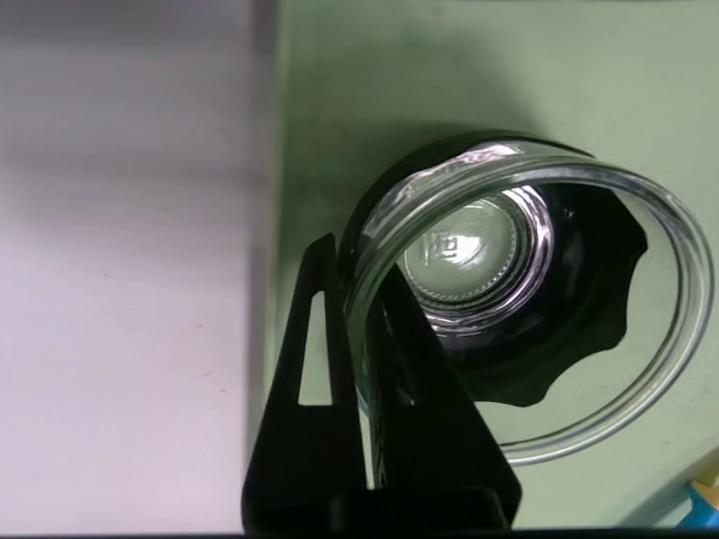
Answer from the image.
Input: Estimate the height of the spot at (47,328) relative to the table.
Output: About 0.0 inches
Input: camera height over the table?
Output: About 5.3 inches
